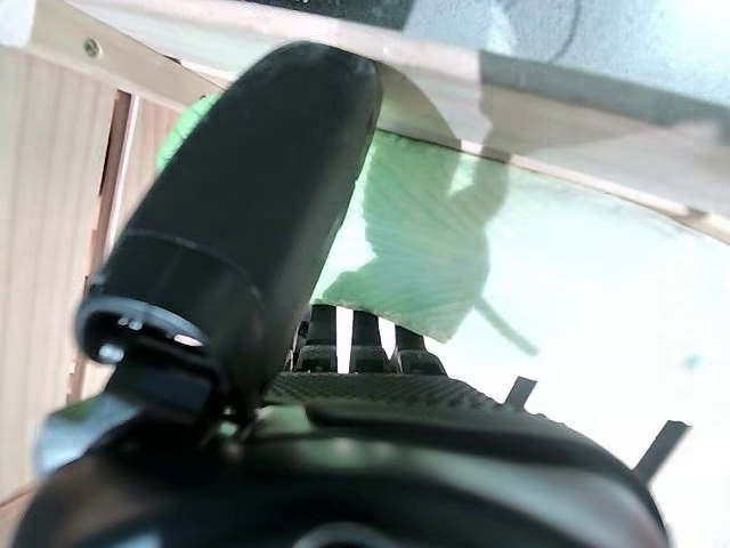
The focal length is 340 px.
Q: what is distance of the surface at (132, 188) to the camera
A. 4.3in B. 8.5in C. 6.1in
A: B. 8.5in
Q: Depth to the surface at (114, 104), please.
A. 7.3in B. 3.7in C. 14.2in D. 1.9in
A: A. 7.3in
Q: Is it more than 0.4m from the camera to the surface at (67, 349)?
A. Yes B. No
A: B. No
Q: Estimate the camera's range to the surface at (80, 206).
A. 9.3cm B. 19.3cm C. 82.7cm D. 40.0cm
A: B. 19.3cm
